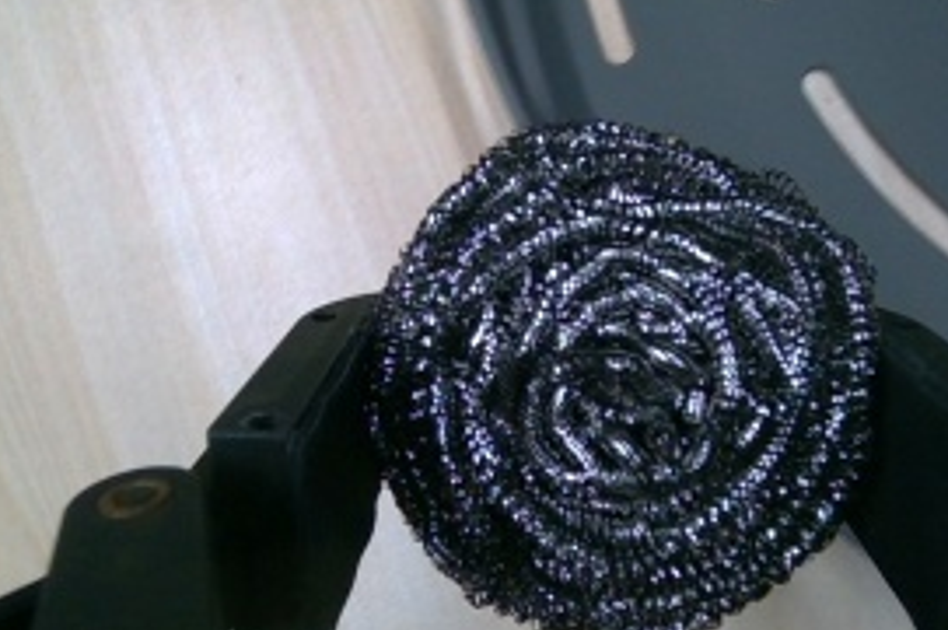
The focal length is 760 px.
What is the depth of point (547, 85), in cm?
18.9
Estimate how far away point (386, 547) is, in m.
0.189
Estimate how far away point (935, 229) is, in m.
0.180
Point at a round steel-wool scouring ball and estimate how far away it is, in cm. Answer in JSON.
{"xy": [627, 337], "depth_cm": 6.7}
